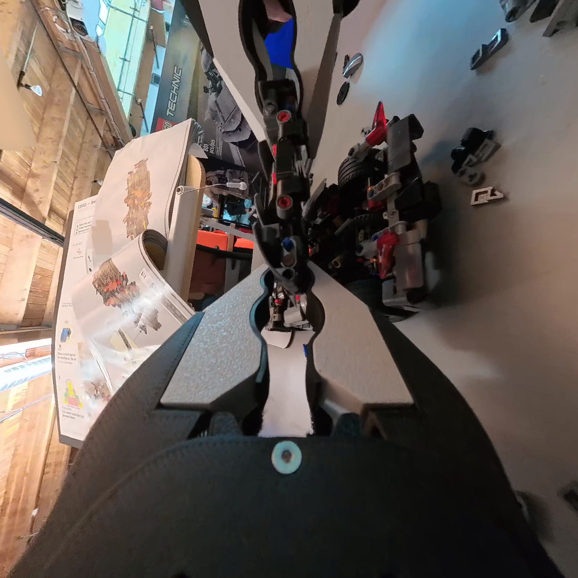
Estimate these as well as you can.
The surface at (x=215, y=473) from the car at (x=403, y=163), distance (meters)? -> 0.162 meters.
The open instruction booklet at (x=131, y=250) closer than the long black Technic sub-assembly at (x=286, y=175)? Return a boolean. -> False
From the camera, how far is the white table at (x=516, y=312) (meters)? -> 0.110 meters.
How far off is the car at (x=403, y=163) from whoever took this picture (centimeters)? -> 13.8 centimeters.
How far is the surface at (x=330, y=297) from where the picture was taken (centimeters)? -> 10.2 centimeters.
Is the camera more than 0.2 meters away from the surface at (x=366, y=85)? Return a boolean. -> True
